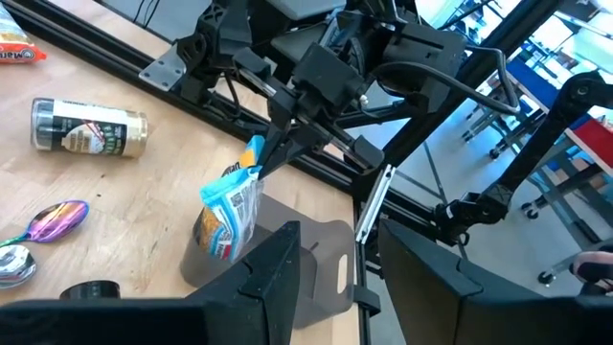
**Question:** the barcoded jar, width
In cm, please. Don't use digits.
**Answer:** six centimetres

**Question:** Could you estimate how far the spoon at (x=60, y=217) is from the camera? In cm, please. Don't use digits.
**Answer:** thirty centimetres

